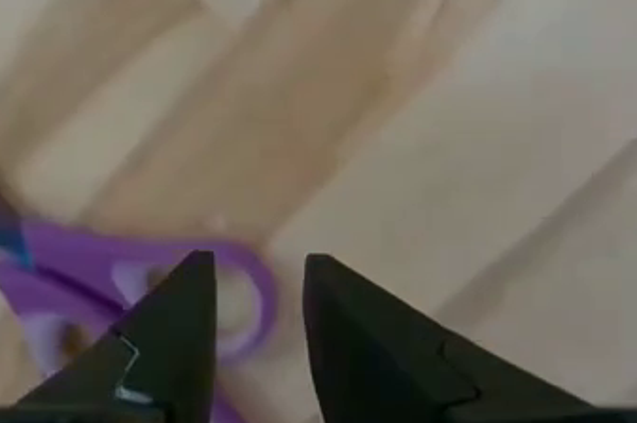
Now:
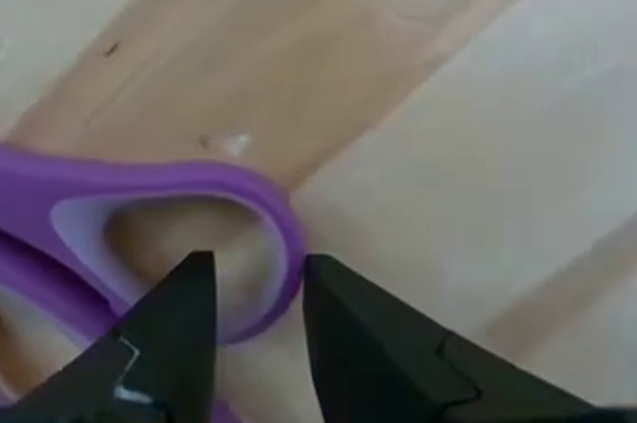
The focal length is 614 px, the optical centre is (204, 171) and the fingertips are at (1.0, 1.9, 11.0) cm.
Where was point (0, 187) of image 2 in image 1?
[81, 255]
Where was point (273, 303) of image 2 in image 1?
[254, 331]
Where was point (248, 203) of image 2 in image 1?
[232, 263]
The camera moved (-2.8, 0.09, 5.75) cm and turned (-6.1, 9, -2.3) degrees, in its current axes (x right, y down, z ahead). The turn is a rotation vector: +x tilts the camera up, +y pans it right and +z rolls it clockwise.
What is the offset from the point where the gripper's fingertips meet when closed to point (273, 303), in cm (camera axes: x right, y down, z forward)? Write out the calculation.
Match in image 1: (254, 331)
Lens distortion: small
Without the rotation = (254, 331) rotated by (6.1, -9, 2.3) degrees = (152, 263)
Shift in x = 152 − 273 = -121 px
Pixels from centre = 152 − 204 = -52 px
Depth = (focal length × move right − pixels from centre × move ahead) ÷ shift = (614 × (-2.8) − (-52) × 5.75) ÷ (-121) = (-1719.2 − (-299)) ÷ (-121) = -1420.2 ÷ (-121) = 11.7 cm
Right of the camera = (x − centre x) × depth ÷ focal length = (273 − 204) × 11.7 ÷ 614 = 1.3 cm
Down from the camera = (y − centre y) × depth ÷ focal length = (303 − 171) × 11.7 ÷ 614 = 2.5 cm
Offset = (right, down, depth) − fingertips = (1.3, 2.5, 11.7) − (1.0, 1.9, 11.0) = (0.3, 0.6, 0.7) cm
Between the fingers? yes
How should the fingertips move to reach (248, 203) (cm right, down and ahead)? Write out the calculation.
Match in image 1: (232, 263)
Lens distortion: small
Without the rotation = (232, 263) rotated by (6.1, -9, 2.3) degrees = (133, 196)
Shift in x = 133 − 248 = -115 px
Pixels from centre = 133 − 204 = -71 px
Depth = (focal length × move right − pixels from centre × move ahead) ÷ shift = (614 × (-2.8) − (-71) × 5.75) ÷ (-115) = (-1719.2 − (-408.25)) ÷ (-115) = -1310.95 ÷ (-115) = 11.4 cm
Right of the camera = (x − centre x) × depth ÷ focal length = (248 − 204) × 11.4 ÷ 614 = 0.8 cm
Down from the camera = (y − centre y) × depth ÷ focal length = (203 − 171) × 11.4 ÷ 614 = 0.6 cm
Offset = (right, down, depth) − fingertips = (0.8, 0.6, 11.4) − (1.0, 1.9, 11.0) = (-0.2, -1.3, 0.4) cm
Between the fingers? maybe
